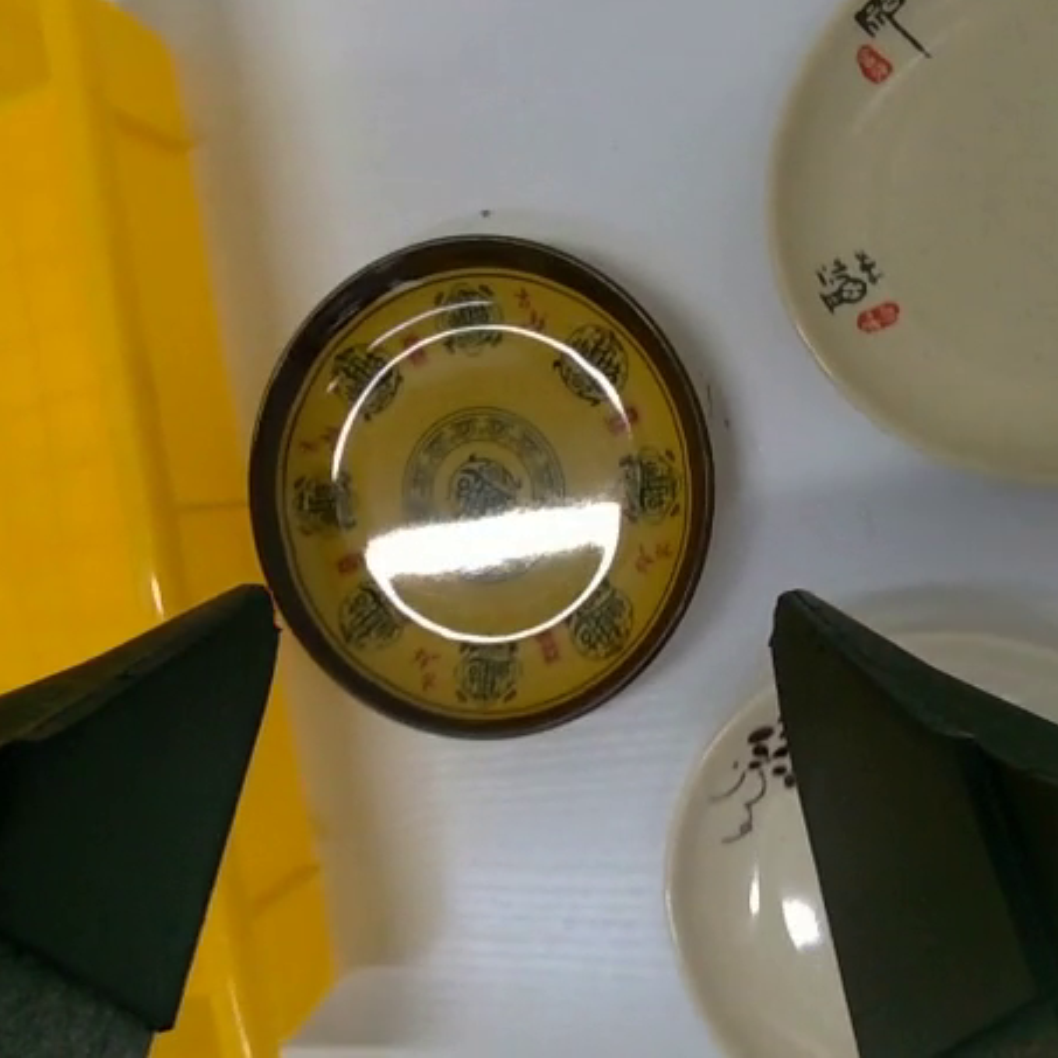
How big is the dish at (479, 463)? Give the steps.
True span ≈ 15.0 cm
Edges: (481, 237), (481, 734)
Span in pixels = 734 - 237 = 497 px
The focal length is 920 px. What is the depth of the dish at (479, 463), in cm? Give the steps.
Depth = focal length · true span / span in pixels = 920 · 15.0 / 497 = 27.8 cm
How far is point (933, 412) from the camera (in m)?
0.242
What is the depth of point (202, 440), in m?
0.298
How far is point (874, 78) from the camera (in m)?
0.245
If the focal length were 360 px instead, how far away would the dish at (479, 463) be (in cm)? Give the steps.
Depth = focal length · true span / span in pixels = 360 · 15.0 / 497 = 10.9 cm
